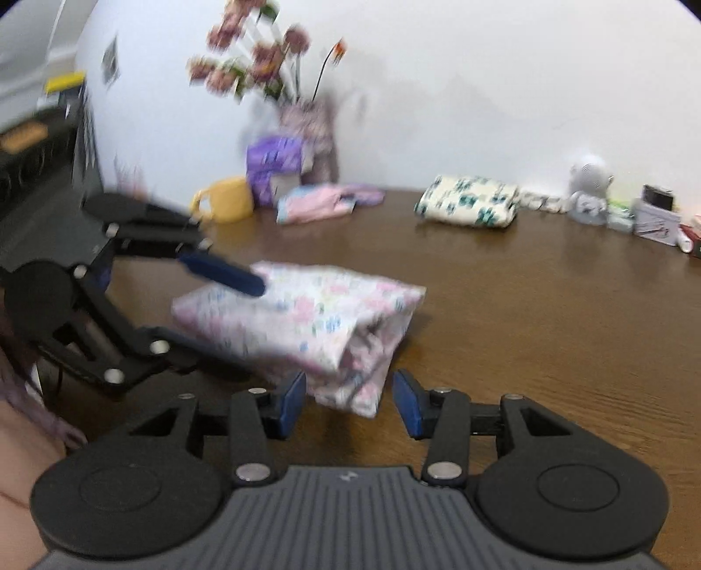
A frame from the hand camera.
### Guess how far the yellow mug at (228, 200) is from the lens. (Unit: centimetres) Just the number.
64.4

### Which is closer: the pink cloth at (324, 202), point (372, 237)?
point (372, 237)

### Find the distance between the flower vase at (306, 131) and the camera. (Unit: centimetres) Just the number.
72.7

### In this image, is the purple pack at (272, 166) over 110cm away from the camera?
No

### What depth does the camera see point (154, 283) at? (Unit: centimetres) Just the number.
42.3

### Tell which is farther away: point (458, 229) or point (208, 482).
point (458, 229)

